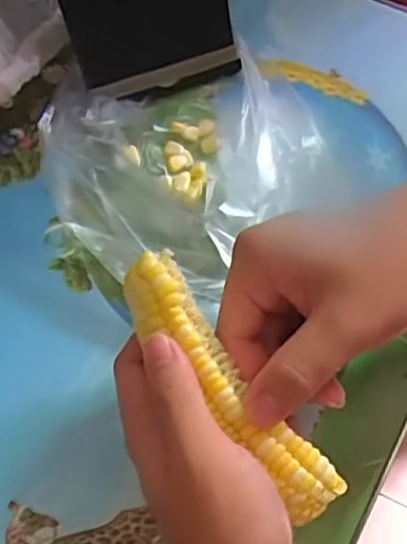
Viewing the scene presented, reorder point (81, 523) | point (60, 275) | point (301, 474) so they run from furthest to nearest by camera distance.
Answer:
point (60, 275), point (81, 523), point (301, 474)

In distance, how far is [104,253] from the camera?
1.150 ft

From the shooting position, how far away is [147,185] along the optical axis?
0.374 m

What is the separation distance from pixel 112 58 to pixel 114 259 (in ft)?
0.443

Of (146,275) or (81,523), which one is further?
(81,523)

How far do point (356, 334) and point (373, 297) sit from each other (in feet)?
0.053

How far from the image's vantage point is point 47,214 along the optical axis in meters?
0.382

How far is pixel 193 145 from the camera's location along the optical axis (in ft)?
1.307

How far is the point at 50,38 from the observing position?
397mm

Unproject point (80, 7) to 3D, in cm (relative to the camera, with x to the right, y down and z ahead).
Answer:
(-7.0, -15.1, 37.4)

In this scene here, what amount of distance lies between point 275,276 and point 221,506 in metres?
0.094

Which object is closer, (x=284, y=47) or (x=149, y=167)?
(x=149, y=167)

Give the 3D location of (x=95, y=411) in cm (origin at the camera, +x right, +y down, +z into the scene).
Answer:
(-5.7, 7.4, 33.2)

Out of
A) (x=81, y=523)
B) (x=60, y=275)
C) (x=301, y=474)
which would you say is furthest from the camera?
(x=60, y=275)

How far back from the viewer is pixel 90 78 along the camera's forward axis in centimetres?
40.7

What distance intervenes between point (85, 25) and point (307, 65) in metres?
0.145

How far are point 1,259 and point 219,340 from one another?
168 mm

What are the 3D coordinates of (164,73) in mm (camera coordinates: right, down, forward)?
(-25, -126, 412)

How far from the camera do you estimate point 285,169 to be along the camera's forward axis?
1.175ft

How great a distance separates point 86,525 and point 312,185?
0.217m

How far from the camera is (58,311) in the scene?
0.362 m

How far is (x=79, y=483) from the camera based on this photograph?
31.9 cm
